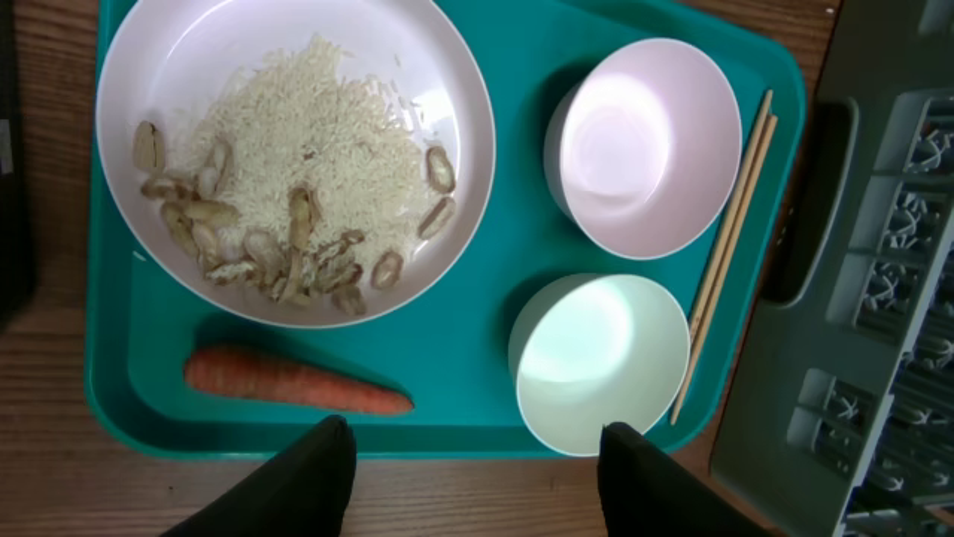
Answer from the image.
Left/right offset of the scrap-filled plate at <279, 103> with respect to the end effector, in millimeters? Measured sideways from the fingers, the position of the scrap-filled plate at <279, 103> is 98 millimeters left.
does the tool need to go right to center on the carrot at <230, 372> no
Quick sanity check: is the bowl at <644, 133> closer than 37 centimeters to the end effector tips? yes
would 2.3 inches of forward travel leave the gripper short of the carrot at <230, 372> yes
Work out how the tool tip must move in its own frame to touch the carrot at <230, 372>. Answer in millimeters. The fingertips will meet the carrot at <230, 372> after a gripper-frame move of 126 millimeters left, 83 millimeters down and 127 millimeters forward.
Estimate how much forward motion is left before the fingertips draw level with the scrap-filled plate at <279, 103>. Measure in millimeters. To be level with the scrap-filled plate at <279, 103>, the gripper must still advance 181 millimeters.
